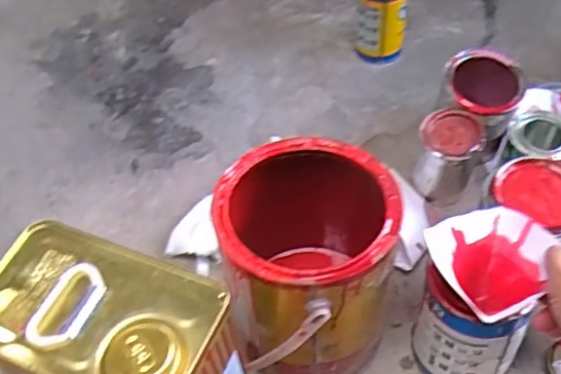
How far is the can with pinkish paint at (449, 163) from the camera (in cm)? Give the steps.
Edges: (448, 108), (448, 204)
Actual span ~ 11.8 cm
Apparent span = 204 - 108 = 96 px
Focal length ~ 610 px
Depth = focal length * actual span / apparent span = 610 * 11.8 / 96 = 75.0 cm
